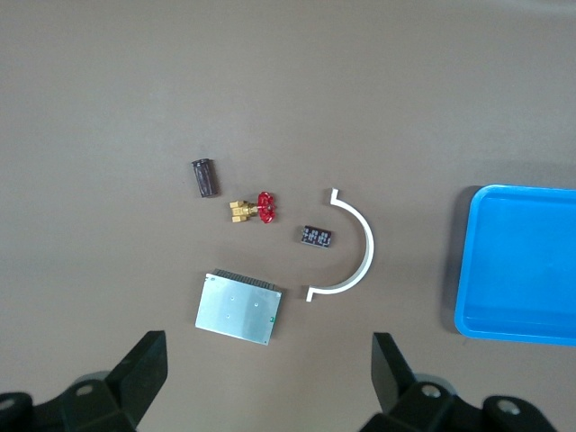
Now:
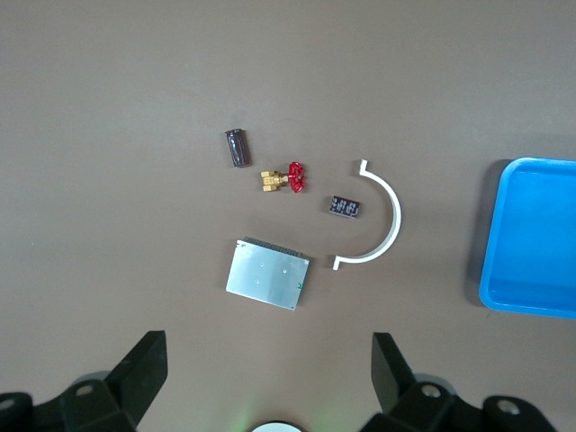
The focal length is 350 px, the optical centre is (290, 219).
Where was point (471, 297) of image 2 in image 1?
[447, 325]
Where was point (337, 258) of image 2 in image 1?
[311, 289]
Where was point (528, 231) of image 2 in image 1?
[500, 257]
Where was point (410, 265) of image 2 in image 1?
[385, 294]
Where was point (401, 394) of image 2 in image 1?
on the gripper
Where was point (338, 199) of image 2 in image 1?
[310, 229]
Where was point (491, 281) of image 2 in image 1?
[466, 308]
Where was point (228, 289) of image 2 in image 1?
[197, 325]
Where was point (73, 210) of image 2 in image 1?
[29, 244]
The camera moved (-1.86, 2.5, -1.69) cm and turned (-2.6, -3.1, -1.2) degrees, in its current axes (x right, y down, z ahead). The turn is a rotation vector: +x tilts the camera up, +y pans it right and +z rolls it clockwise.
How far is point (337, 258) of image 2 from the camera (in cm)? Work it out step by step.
Match in image 1: (311, 289)
Lens distortion: small
With the camera's turn undone = (311, 289) rotated by (2.6, 3.1, 1.2) degrees = (329, 274)
Disparity in y = 274 - 258 = 16 px
Pixels from centre = 274 - 219 = 55 px
Depth = (focal length * move down - pixels from centre * move ahead) / disparity = (350 * 2.5 - 55 * (-1.69)) / 16 = (875 - (-92.95)) / 16 = 967.95 / 16 = 60.5 cm
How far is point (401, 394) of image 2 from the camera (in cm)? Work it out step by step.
Match in image 1: it moves with the camera, so can't triangulate
Depth ~ 11.2 cm
